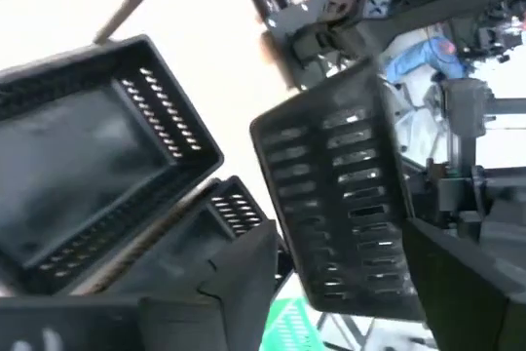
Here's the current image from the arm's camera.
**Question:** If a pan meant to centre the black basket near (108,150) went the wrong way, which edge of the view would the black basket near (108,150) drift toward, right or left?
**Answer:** left

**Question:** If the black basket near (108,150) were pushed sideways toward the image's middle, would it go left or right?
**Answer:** right

